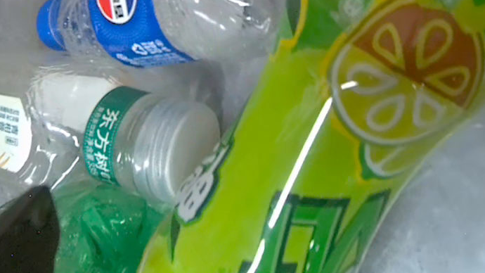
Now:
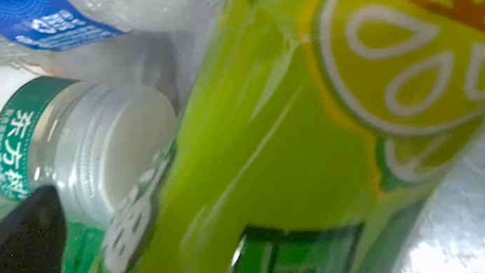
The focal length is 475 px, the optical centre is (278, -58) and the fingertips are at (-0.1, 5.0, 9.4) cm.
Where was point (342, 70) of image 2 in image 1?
[343, 99]
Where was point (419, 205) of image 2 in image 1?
[387, 192]
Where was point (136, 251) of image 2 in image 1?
[202, 205]
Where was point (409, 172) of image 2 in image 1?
[379, 168]
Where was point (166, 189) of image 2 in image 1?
[225, 167]
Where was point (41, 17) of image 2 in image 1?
[140, 43]
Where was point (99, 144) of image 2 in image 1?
[168, 139]
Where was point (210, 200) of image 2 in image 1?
[256, 170]
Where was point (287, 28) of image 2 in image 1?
[313, 70]
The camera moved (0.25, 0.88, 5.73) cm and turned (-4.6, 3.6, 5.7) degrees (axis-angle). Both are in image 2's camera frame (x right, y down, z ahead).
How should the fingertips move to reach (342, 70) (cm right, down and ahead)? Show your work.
Same point in image 1: (343, 99)
Lens distortion: small, but non-square pixels can throw off triangulation
Depth by eye ≈ 7.4 cm
Right of the camera = (x - centre x) × depth / focal length = (342 - 278) × 7.4 / 475 = 1.0 cm
Down from the camera = (y - centre y) × depth / focal length = (70 - (-58)) × 7.4 / 475 = 2.0 cm
Offset = (right, down, depth) - fingertips = (1.0, 2.0, 7.4) - (-0.1, 5.0, 9.4) = (1.1, -3.0, -2.0) cm
Between the fingers? no
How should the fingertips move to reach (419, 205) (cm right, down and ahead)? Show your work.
Same point in image 1: (387, 192)
Lens distortion: small, but non-square pixels can throw off triangulation
Depth by eye ≈ 8.5 cm
Right of the camera ≈ 2.5 cm
Down from the camera ≈ 4.4 cm
Offset = (right, down, depth) - fingertips = (2.5, 4.4, 8.5) - (-0.1, 5.0, 9.4) = (2.6, -0.6, -0.9) cm
Between the fingers? maybe
